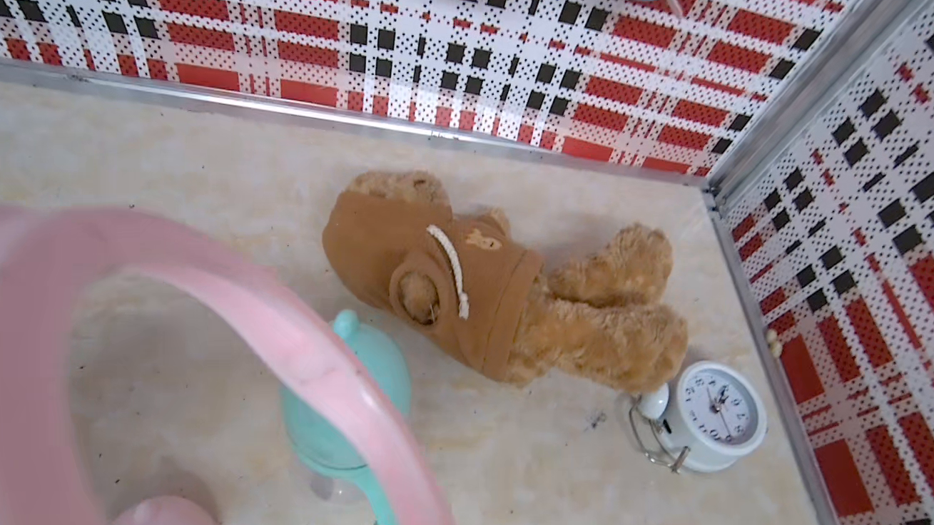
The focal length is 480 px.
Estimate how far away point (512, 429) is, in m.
0.422
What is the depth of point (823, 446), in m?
0.524
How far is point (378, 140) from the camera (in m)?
0.569
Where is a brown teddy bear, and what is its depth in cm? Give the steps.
Position in the image: (439, 267)
Edge pixels: (323, 243), (687, 331)
Span in pixels = sqrt((687 - 323)**2 + (331 - 243)**2) = 374 px
Actual span ~ 29.9 cm
Depth = focal length * actual span / span in pixels = 480 * 29.9 / 374 = 38.4 cm
